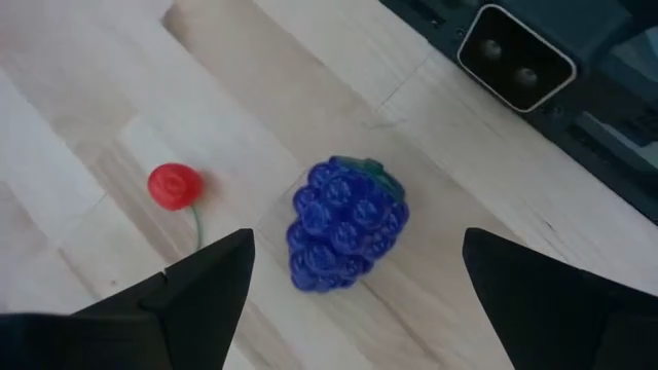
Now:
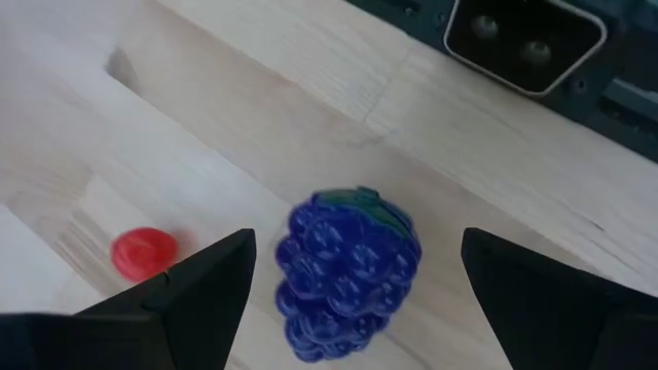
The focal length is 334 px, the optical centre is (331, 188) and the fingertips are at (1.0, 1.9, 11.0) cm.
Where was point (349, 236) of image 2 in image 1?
[356, 192]
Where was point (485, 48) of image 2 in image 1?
[489, 66]
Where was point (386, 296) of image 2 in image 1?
[374, 244]
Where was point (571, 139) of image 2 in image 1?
[542, 154]
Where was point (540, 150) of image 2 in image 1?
[516, 158]
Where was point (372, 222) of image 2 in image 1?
[376, 185]
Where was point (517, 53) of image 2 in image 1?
[512, 75]
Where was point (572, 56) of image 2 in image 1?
[551, 84]
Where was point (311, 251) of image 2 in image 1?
[324, 199]
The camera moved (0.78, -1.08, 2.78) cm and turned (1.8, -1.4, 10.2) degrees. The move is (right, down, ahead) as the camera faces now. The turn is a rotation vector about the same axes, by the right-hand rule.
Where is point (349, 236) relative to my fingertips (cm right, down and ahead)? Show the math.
In image 1: (356, 192)
Lens distortion: small
Without the rotation = (356, 192) rotated by (-1.8, 1.4, -10.2) degrees = (365, 197)
Parallax in y = 197 - 236 = -39 px
Pixels from centre = 197 - 188 = 9 px
Depth = (focal length × move down - pixels from centre × move ahead) / parallax = (334 × (-1.08) - 9 × 2.78) / (-39) = (-360.72 - 25.02) / (-39) = -385.74 / (-39) = 9.9 cm
Right of the camera = (x - centre x) × depth / focal length = (349 - 331) × 9.9 / 334 = 0.5 cm
Down from the camera = (y - centre y) × depth / focal length = (236 - 188) × 9.9 / 334 = 1.4 cm
Offset = (right, down, depth) - fingertips = (0.5, 1.4, 9.9) - (1.0, 1.9, 11.0) = (-0.5, -0.5, -1.1) cm
Between the fingers? yes
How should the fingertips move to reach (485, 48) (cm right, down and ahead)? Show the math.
In image 1: (489, 66)
Lens distortion: small
Without the rotation = (489, 66) rotated by (-1.8, 1.4, -10.2) degrees = (474, 50)
Parallax in x = 474 - 485 = -11 px
Pixels from centre = 474 - 331 = 143 px
Depth = (focal length × move right - pixels from centre × move ahead) / parallax = (334 × 0.78 - 143 × 2.78) / (-11) = (260.52 - 397.54) / (-11) = -137.02 / (-11) = 12.5 cm
Right of the camera = (x - centre x) × depth / focal length = (485 - 331) × 12.5 / 334 = 5.8 cm
Down from the camera = (y - centre y) × depth / focal length = (48 - 188) × 12.5 / 334 = -5.2 cm
Offset = (right, down, depth) - fingertips = (5.8, -5.2, 12.5) - (1.0, 1.9, 11.0) = (4.8, -7.1, 1.5) cm
Between the fingers? no
